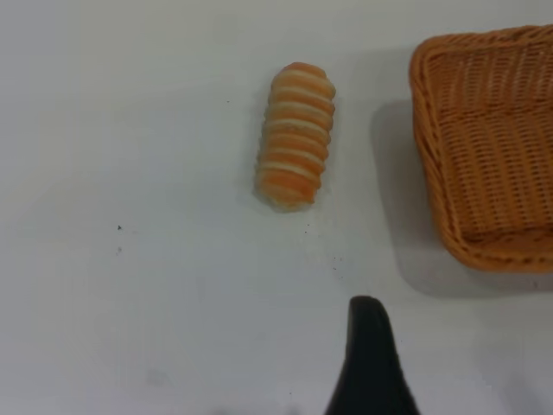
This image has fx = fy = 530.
Distance of the white table at (129,284) relative to the bread at (296,135)? No need to be exact.
Answer: 8 inches
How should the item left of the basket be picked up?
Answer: Gently, around its middle, without squeezing hard
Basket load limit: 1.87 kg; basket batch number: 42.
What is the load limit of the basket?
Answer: The basket's load limit is 1.87 kg.
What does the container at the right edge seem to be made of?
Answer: Woven wicker or a wicker-like material
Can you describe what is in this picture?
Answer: A striped bread roll lies on a pale surface near a brown woven basket, with a dark gripper finger at the bottom.
what is distance of pixel (387,245) to the camera
No need to be exact.
Answer: 19 inches
What's the depth to the bread at (296,135)? No need to be exact.
Answer: 19 inches
Which is further off, pixel (359,97) or the white table at (129,284)?
Answer: pixel (359,97)
